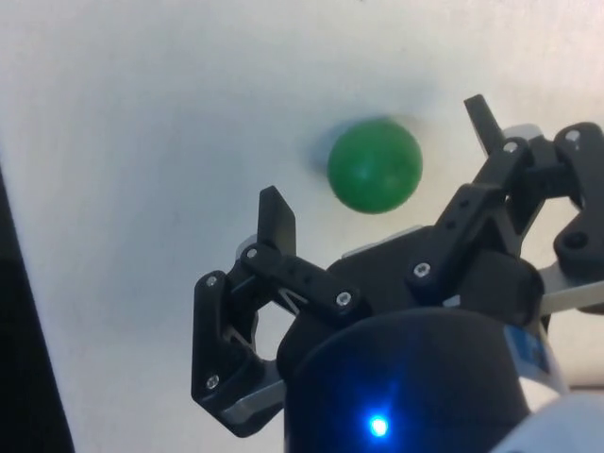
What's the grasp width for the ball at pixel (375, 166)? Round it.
It measures about 0.04 m.
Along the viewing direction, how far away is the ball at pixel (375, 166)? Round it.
0.25 m or so.
